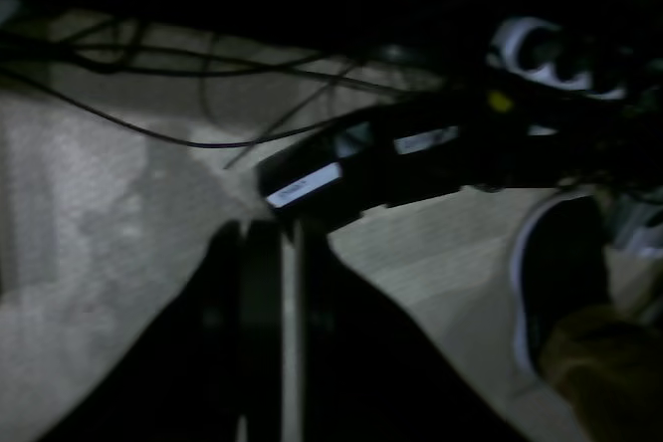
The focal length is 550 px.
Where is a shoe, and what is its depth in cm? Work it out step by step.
Position in the image: (558, 275)
Edges: (508, 286), (607, 280)
Span in the image = sqrt((607 - 508)^2 + (286 - 280)^2) = 99 px
Actual span ≈ 12.1 cm
Distance from the camera = focal length * actual span / span in the image = 550 * 12.1 / 99 = 67.2 cm
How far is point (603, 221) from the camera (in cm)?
66.9
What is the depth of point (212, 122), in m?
0.559
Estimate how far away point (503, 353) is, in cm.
77.3
